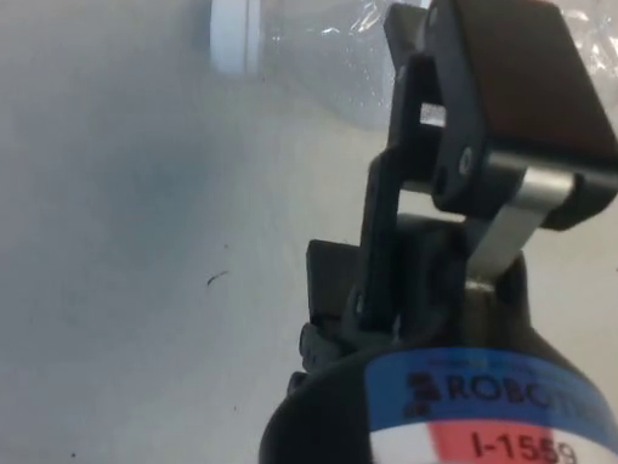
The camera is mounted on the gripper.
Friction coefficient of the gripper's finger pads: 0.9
How long would a straight line from the bottle located at (332, 30) to the spot at (266, 282) be? Use m. Answer: 0.186 m
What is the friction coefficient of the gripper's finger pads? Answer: It is 0.9.
please estimate depth for the spot at (230, 271)
Use m. Answer: 0.413 m
Compare the depth of the spot at (266, 282) and the bottle located at (332, 30); which is closer to the camera? Answer: the bottle located at (332, 30)
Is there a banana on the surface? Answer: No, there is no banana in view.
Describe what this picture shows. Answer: A black robotic gripper with a blue, white and red label is held over a pale surface, with a clear plastic bottle with a white cap lying near the top.
At what distance from the camera does the spot at (215, 81) appear? Use m. Answer: 0.333 m
